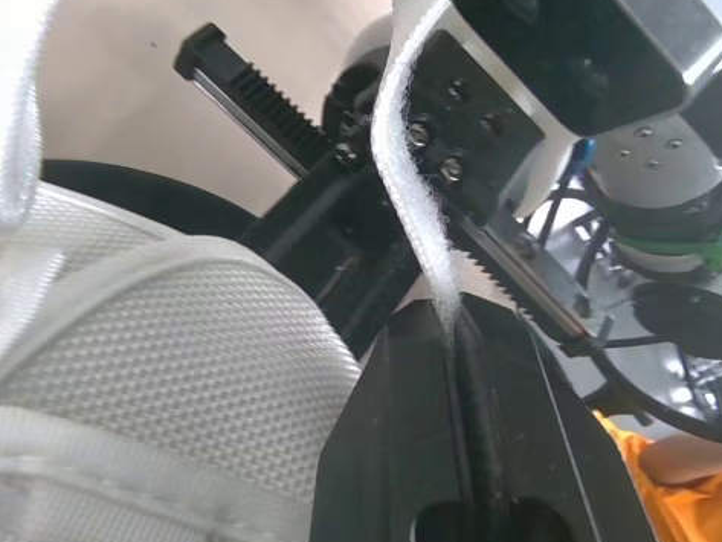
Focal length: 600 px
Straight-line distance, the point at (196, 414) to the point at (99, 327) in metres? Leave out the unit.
0.016
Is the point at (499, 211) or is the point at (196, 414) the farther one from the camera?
point at (499, 211)
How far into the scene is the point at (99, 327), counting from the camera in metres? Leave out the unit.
0.074
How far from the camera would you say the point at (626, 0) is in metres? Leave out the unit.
0.081
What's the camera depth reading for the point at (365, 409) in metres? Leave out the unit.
0.066
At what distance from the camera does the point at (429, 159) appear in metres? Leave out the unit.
0.117
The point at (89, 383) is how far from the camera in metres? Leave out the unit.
0.071
